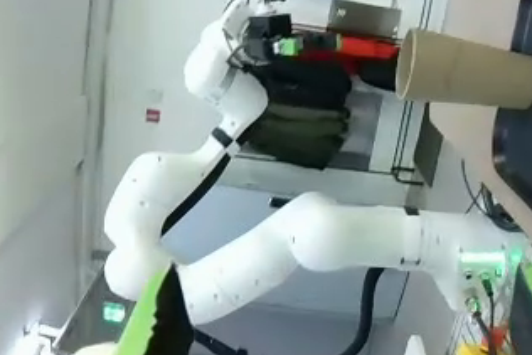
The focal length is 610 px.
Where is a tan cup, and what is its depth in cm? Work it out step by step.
Position in the image: (440, 68)
Edges: (463, 103), (473, 42)
Span in the image = √((473 - 463)² + (103 - 42)²) = 62 px
Real span ≈ 7.2 cm
Distance from the camera = focal length × real span / span in the image = 610 × 7.2 / 62 = 70.8 cm
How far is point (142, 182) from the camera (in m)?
1.084
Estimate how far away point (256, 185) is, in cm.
436.3
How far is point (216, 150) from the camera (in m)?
1.158
